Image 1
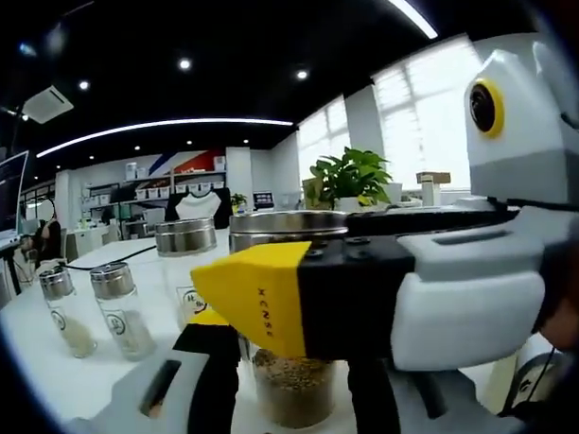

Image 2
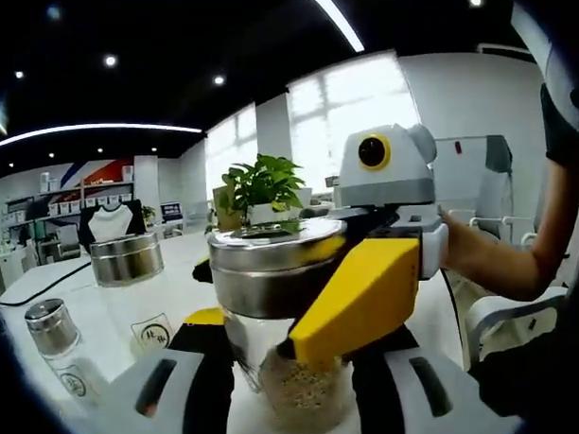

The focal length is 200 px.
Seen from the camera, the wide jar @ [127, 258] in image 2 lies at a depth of 8 centimetres.
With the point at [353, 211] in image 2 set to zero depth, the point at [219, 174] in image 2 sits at 361 centimetres.
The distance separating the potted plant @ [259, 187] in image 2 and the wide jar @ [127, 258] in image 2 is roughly 77 centimetres.
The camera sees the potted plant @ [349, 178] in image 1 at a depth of 80 centimetres.
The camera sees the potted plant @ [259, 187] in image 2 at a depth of 84 centimetres.
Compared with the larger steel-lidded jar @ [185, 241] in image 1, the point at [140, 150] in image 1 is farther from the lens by 392 centimetres.
